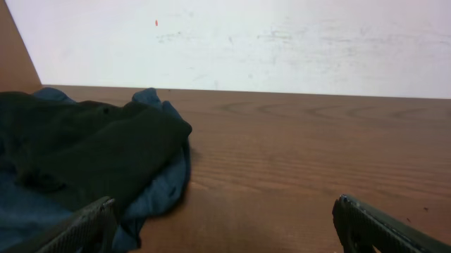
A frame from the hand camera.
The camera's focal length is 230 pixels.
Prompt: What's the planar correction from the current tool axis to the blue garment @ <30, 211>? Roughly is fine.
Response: The gripper should go 19 cm left and 10 cm down.

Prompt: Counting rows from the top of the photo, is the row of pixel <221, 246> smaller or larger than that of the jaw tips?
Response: The row number is larger for pixel <221, 246>.

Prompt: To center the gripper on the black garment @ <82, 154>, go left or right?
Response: Left.

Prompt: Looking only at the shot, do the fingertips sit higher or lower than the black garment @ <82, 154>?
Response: In the shot, the fingertips appear lower than the black garment @ <82, 154>.

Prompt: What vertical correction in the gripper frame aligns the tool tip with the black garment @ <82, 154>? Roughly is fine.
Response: You'd move 6 cm down.

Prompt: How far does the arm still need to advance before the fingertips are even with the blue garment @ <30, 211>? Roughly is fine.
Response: It's 9 cm.

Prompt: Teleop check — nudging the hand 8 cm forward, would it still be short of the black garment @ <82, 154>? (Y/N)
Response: Y

